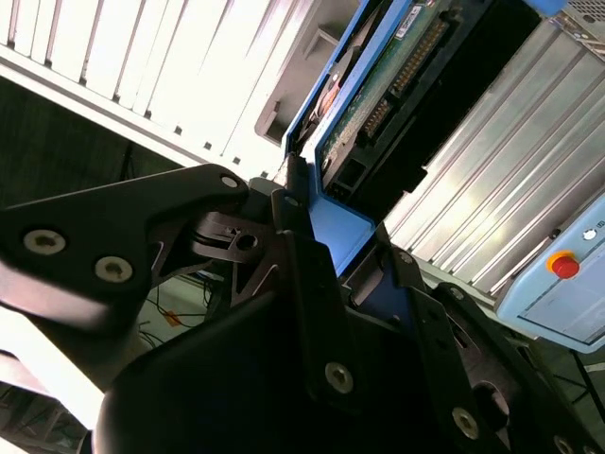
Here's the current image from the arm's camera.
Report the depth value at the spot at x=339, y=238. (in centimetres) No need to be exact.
14 centimetres
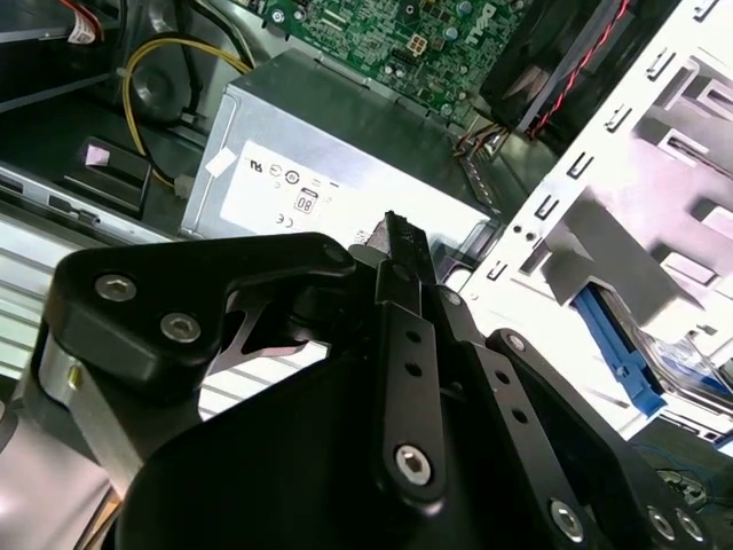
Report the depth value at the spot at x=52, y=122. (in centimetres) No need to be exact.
28 centimetres
